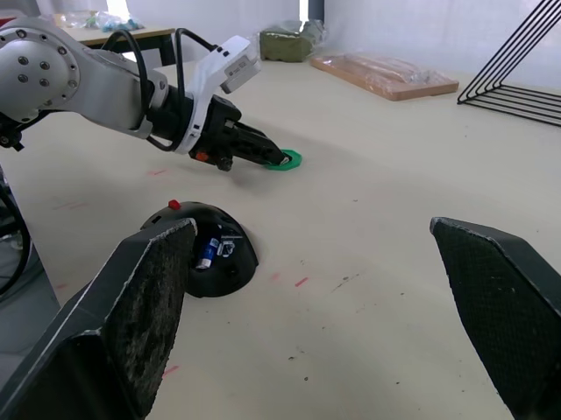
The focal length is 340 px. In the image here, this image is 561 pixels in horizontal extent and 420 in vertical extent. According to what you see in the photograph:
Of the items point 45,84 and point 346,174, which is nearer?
point 45,84

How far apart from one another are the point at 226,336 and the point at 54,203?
24.4 cm

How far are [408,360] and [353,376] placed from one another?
3.2 centimetres

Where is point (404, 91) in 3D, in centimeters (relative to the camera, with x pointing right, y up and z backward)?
(20.4, 18.6, -55.5)

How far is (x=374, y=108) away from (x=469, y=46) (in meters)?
0.409

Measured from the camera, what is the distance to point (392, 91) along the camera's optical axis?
558 millimetres

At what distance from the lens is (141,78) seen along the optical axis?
26.9 cm

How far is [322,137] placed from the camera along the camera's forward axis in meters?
0.440

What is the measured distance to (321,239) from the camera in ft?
0.901

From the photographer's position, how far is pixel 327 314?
0.214 m

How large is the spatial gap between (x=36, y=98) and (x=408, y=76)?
22.14 inches

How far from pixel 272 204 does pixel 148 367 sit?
255mm

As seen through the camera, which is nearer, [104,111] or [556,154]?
[104,111]

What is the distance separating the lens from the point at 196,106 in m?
0.296

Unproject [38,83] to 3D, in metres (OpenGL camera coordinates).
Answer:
(-0.169, 0.086, -0.238)

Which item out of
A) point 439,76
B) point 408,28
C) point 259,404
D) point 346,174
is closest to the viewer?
point 259,404

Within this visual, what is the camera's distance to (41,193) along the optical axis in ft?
1.151

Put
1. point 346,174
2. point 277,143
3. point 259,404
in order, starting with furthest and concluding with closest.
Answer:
point 277,143, point 346,174, point 259,404

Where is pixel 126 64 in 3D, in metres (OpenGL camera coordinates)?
(-0.124, 0.115, -0.277)

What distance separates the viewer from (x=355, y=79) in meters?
0.646

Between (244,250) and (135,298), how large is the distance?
0.595 ft

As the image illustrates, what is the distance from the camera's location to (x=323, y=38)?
2.840 feet

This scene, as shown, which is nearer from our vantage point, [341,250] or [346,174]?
[341,250]
